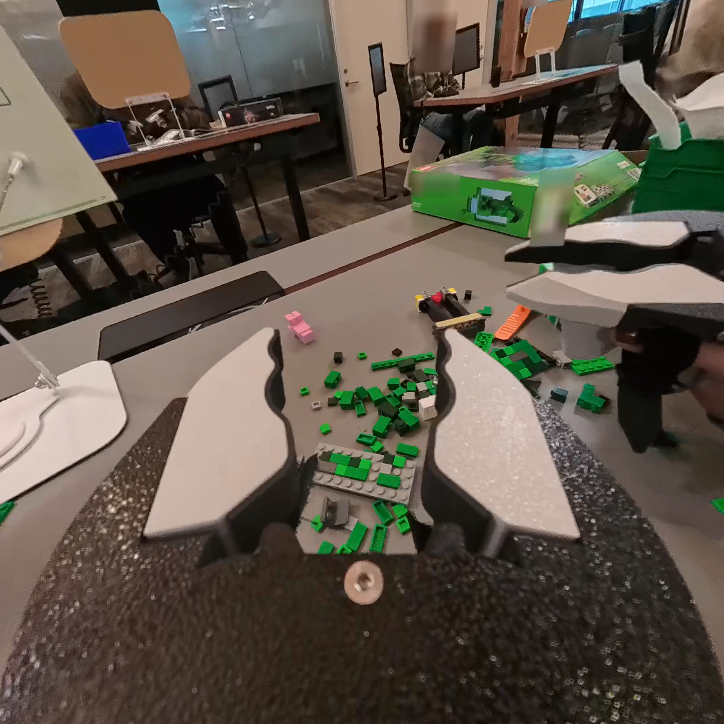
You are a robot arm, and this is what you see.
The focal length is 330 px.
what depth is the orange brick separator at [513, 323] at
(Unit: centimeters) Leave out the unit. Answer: 34.7
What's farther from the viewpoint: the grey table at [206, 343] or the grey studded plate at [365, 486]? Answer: grey table
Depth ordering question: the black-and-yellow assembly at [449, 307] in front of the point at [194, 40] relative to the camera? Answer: Yep.
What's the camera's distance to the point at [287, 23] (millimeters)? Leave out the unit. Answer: 2899
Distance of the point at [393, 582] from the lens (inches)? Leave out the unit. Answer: 2.0
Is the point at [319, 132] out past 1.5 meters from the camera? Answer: Yep.
